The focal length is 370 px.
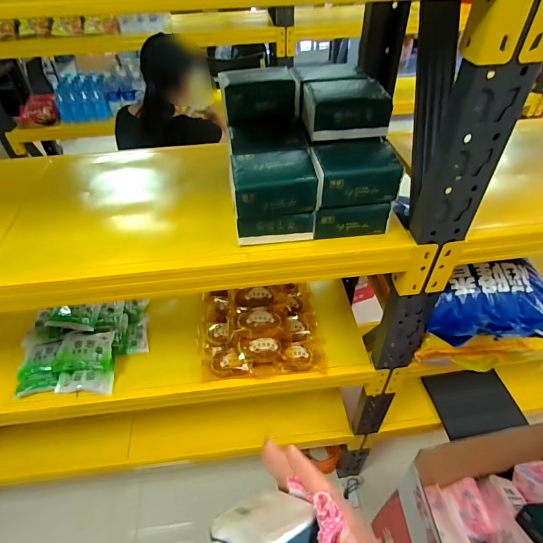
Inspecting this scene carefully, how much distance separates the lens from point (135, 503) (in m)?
1.307

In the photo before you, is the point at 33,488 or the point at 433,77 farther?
the point at 33,488

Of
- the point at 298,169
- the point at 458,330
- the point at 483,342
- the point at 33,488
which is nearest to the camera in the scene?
the point at 298,169

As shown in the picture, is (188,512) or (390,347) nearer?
(390,347)

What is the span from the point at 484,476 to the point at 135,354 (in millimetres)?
995

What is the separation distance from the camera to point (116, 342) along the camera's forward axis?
857mm

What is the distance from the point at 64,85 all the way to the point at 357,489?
83.07 inches

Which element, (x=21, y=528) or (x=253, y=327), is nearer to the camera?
(x=253, y=327)

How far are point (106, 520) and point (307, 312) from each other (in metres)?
1.090

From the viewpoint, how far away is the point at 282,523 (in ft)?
0.818

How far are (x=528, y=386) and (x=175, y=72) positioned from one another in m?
1.607

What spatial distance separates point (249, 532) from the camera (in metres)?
0.250

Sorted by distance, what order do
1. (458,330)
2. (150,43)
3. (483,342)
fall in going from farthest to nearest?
(150,43), (483,342), (458,330)

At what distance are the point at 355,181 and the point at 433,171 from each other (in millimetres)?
114

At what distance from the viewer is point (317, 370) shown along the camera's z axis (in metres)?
0.814

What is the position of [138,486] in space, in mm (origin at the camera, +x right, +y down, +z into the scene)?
(-482, 779, 1331)

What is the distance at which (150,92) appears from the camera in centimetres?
124.8

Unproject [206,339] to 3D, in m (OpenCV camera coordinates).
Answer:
(-0.154, 0.160, 0.866)

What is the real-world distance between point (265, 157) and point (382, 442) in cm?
120.6

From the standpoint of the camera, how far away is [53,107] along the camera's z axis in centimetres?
175.9

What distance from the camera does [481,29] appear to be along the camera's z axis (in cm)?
38.2

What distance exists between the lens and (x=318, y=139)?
559 mm

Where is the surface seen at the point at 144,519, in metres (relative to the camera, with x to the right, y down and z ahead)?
(-0.447, 0.874, 1.299)
